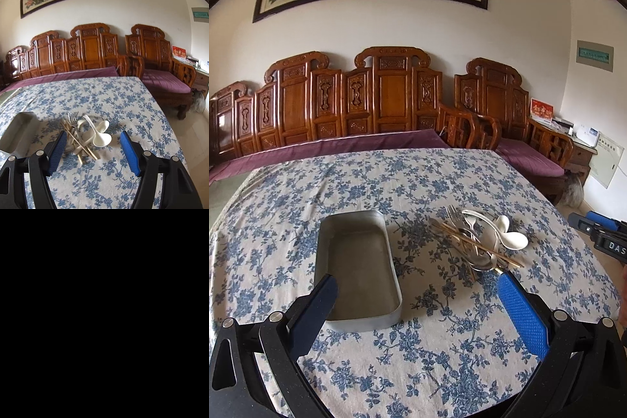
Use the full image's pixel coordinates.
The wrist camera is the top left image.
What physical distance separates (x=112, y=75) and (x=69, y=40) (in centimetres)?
79.2

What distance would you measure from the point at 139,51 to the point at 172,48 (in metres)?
0.59

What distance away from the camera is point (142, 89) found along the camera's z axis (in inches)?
22.64

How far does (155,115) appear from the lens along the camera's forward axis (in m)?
0.39

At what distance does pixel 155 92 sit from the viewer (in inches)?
32.63

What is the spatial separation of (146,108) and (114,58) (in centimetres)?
101.2

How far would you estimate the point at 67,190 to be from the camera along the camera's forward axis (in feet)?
0.57

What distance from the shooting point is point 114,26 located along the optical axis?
43.01 inches

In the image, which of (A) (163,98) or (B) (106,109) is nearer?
(B) (106,109)

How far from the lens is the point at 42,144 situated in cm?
28.5

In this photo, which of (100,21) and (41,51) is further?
(41,51)

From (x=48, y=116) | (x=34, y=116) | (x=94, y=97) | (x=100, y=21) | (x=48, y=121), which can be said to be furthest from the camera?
(x=100, y=21)

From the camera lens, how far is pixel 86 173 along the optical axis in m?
0.22

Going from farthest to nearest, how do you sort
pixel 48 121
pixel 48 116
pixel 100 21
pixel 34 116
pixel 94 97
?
pixel 100 21
pixel 94 97
pixel 48 116
pixel 48 121
pixel 34 116

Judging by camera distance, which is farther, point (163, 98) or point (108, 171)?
point (163, 98)

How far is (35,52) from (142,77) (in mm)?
1538

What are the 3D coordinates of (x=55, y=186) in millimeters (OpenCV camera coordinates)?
(-120, 212, 179)

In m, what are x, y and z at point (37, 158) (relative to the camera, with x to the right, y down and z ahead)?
(-0.049, 0.041, 0.057)

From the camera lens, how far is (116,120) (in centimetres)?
38.0

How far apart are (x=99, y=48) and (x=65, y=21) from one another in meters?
0.67

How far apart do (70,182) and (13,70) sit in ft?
6.79

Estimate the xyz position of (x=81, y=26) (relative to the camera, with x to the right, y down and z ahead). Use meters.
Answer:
(-0.275, -1.041, 1.052)

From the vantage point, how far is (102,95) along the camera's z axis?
0.52 m
